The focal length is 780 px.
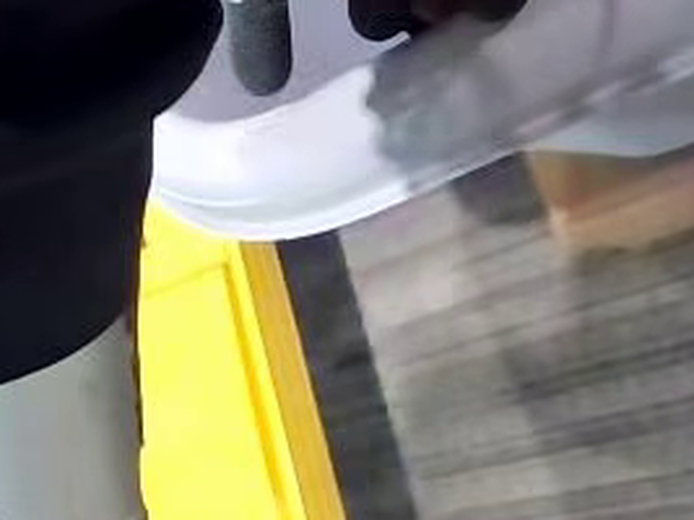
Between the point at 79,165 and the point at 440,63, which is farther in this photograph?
the point at 440,63

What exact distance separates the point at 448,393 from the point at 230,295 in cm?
23.3

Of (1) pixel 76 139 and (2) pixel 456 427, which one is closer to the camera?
(1) pixel 76 139

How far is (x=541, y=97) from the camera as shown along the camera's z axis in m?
0.148

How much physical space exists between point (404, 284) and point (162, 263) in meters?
0.233

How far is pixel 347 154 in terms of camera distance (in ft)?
0.517

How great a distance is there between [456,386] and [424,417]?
41 mm

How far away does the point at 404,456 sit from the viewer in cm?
71.4

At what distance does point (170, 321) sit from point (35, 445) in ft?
1.703

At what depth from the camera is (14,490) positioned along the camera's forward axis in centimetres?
6.6

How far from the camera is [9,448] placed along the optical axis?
64 mm

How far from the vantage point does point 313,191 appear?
16.1 centimetres

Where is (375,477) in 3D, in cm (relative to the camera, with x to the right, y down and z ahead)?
(2.3, 19.3, 72.8)

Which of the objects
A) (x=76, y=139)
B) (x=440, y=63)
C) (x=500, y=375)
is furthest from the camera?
(x=500, y=375)

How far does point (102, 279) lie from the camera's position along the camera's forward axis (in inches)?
2.47

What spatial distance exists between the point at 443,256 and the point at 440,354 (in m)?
0.085

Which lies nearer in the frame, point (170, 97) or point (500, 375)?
point (170, 97)

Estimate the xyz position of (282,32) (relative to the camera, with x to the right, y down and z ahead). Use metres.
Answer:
(-0.013, -0.044, 0.149)

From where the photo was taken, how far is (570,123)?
0.152 m

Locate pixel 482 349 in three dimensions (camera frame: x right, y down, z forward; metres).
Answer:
(0.110, 0.073, 0.679)

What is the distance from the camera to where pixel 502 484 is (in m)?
0.669

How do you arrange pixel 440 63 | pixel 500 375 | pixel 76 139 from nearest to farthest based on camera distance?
pixel 76 139
pixel 440 63
pixel 500 375

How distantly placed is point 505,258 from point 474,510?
0.210m
